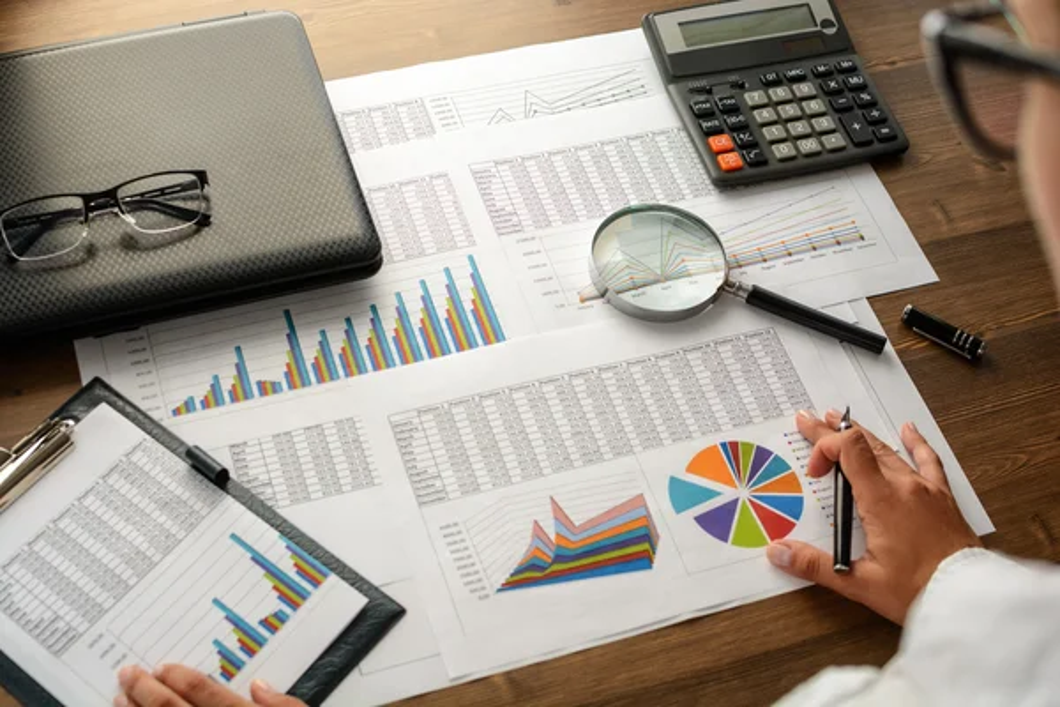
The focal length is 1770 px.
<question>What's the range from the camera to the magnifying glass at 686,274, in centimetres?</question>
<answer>109.6 cm</answer>
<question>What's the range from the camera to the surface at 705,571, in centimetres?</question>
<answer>99.5 cm</answer>
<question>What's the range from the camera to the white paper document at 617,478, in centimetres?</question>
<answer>102.2 cm</answer>
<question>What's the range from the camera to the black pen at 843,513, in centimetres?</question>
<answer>101.4 cm</answer>
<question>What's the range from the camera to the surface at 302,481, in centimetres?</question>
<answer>100.1 cm</answer>
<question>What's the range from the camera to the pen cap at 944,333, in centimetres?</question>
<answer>109.5 cm</answer>
